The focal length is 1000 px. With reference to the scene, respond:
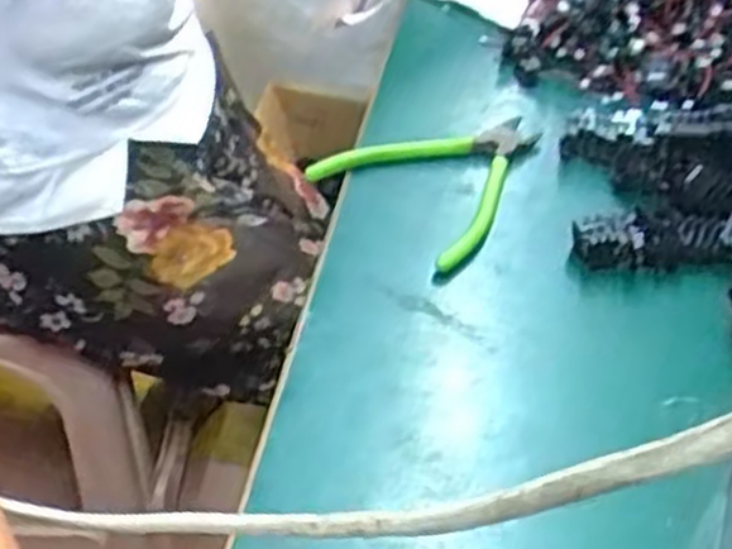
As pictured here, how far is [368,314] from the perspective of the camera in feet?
1.666

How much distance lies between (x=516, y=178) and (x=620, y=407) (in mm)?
170

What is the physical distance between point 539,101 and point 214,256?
0.354 m

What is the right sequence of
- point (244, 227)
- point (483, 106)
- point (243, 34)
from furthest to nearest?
point (243, 34) > point (244, 227) > point (483, 106)

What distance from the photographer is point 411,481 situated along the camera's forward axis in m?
0.433

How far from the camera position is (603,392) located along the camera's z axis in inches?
18.52

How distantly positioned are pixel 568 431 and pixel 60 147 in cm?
50.4

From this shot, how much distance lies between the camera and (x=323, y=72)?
1.556 m

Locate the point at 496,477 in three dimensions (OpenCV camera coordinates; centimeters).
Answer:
(5.7, 8.9, 43.7)

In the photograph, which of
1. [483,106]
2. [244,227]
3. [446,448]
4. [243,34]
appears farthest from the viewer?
[243,34]

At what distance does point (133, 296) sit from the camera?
2.758 ft

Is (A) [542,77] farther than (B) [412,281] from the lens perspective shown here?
Yes

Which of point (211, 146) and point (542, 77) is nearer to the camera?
point (542, 77)

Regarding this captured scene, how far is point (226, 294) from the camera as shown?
88.5 centimetres

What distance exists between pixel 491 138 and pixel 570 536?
26.6 cm

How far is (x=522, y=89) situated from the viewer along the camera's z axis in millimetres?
658

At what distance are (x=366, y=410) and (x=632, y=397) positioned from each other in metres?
0.125

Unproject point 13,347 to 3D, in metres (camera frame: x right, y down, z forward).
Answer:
(-0.326, 0.067, 0.915)

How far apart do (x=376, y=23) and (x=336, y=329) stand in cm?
100.8

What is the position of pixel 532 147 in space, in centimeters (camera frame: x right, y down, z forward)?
(10.1, -7.7, 60.7)

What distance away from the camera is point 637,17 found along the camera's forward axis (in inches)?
25.46

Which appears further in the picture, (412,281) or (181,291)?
(181,291)

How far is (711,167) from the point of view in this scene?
0.529 meters
